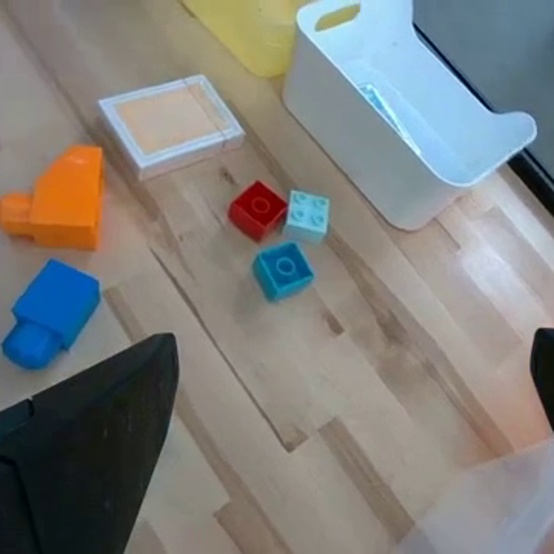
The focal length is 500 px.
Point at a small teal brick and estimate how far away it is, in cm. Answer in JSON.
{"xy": [283, 271], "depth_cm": 36.4}
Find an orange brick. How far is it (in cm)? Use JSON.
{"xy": [51, 216], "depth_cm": 30.8}
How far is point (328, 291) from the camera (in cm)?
38.4
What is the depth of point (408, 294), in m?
0.41
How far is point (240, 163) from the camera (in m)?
0.41
